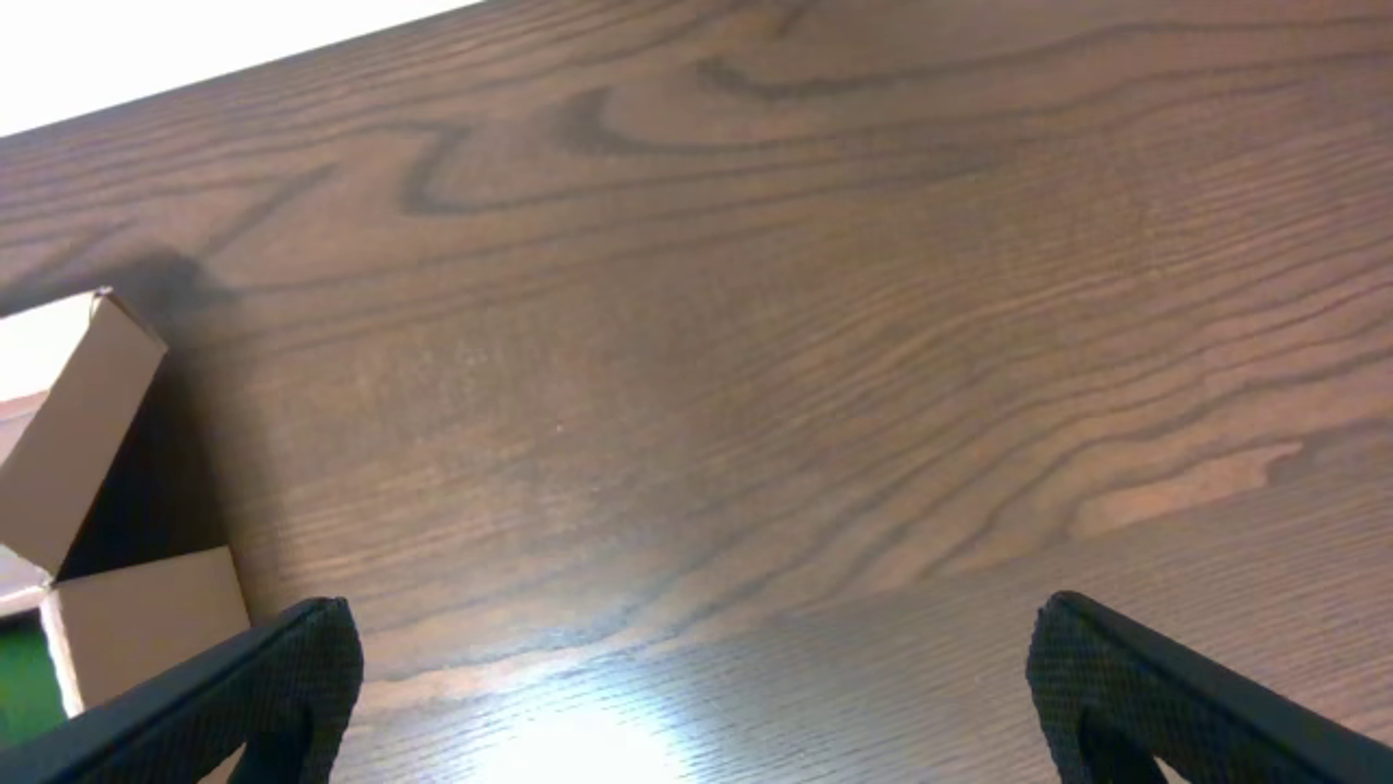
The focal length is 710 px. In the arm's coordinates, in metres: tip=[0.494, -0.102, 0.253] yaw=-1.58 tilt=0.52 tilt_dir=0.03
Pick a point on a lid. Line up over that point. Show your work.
Lid: at (79, 351)
Going straight down, the gripper lands at: (703, 508)
Gap right in the image: about -0.275 m
Gap up in the image: about 0.069 m
Image right, in the arm's axes = (cos(yaw), sin(yaw)) = (cos(-1.58), sin(-1.58)) = (-0.009, -1.000)
Image up, in the arm's axes = (-sin(yaw), cos(yaw)) = (1.000, -0.009)
Move = gap right * image right + gap up * image up = -0.275 * (-0.009, -1.000) + 0.069 * (1.000, -0.009) = (0.071, 0.274) m
New position = tip + move = (0.494, -0.102) + (0.071, 0.274) = (0.565, 0.172) m
Length of the move = sqrt(0.071^2 + 0.274^2) = 0.283 m
Lined up before moving (within 0.02 m)? 0.283 >= 0.02, so no
